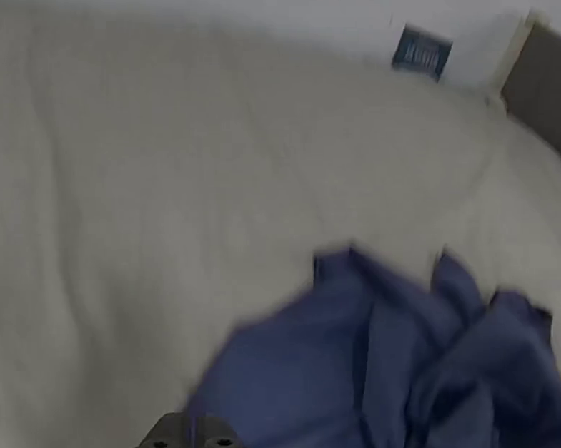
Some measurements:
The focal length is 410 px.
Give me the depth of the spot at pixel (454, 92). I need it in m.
1.052 m.
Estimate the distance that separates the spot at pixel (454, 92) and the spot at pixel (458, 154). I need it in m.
0.494 m.
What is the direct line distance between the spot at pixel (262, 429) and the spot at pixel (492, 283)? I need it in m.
0.327 m.
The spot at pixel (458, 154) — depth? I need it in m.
0.664 m.
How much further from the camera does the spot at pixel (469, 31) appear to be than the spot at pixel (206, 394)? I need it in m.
0.853 m.
